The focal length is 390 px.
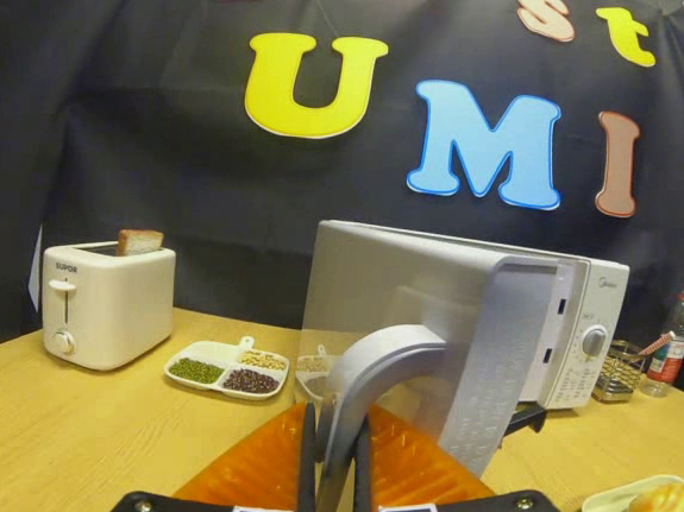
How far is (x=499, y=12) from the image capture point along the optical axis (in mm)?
745

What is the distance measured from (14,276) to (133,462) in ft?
2.270

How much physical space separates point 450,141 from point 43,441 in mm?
845

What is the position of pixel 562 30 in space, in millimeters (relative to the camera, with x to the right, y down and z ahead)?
(594, -691, 744)

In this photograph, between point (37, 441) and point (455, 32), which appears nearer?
point (37, 441)

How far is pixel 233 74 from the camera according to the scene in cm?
74.2

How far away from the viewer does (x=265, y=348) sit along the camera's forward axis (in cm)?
58.1

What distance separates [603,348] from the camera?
0.409 m

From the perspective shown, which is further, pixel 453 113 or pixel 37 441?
pixel 453 113

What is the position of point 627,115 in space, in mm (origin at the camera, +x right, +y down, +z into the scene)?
(739, -412, 740)

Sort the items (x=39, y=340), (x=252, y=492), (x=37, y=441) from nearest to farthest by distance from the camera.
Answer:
(x=252, y=492), (x=37, y=441), (x=39, y=340)

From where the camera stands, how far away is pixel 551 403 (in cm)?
41.6

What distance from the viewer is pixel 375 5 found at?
0.752 meters

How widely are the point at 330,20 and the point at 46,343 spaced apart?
0.914 m

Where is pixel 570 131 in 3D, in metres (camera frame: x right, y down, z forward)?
(0.527, -0.327, 0.742)

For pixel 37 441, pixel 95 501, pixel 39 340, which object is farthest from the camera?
pixel 39 340

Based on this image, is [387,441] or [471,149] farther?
[471,149]

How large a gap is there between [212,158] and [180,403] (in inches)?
22.41

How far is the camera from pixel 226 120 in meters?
0.742

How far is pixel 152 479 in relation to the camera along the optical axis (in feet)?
0.781

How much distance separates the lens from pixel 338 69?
74.8 centimetres

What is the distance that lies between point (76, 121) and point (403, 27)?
814mm

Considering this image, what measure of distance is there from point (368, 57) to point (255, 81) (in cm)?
25.3
